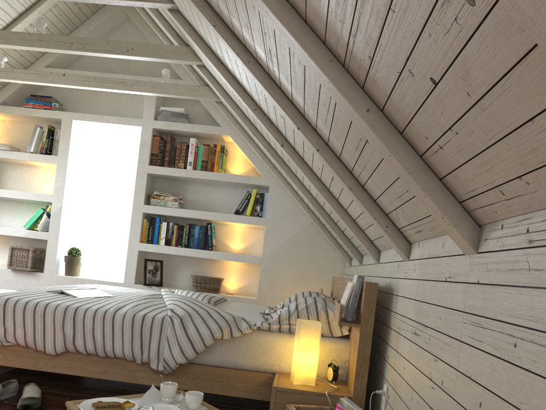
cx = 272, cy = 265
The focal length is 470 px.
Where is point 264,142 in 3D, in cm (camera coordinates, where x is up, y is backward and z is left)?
(74, -279, 5)

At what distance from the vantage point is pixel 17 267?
3953 millimetres

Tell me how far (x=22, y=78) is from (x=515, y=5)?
3855 mm

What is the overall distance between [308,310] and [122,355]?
84cm

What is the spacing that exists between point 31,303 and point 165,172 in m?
2.09

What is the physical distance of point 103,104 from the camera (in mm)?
4177

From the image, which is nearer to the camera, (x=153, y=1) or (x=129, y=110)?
(x=153, y=1)

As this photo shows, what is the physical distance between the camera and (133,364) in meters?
2.09

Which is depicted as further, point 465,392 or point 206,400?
point 206,400

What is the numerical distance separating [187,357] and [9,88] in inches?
134

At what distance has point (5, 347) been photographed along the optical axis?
212 centimetres

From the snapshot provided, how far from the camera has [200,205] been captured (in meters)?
4.11

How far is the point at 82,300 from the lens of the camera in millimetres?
2252

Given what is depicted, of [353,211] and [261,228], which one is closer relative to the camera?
[353,211]

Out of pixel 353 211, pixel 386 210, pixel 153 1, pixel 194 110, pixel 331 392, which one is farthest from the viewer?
pixel 194 110

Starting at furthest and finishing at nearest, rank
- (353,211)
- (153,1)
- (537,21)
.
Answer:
(153,1) → (353,211) → (537,21)

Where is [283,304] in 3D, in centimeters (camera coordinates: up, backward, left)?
(-23, -283, -7)

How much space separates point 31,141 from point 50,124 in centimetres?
29

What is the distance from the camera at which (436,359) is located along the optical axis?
113cm

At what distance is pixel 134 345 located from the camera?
2019mm

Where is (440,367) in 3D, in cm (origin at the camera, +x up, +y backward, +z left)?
(-24, -110, -39)

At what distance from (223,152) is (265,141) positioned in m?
1.22

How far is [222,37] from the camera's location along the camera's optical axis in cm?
159
